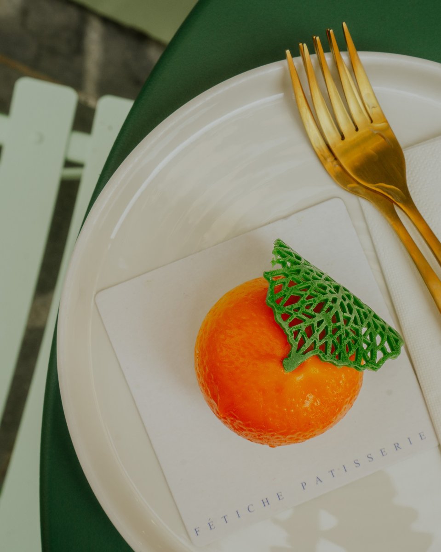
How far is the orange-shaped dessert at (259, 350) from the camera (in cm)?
30.5
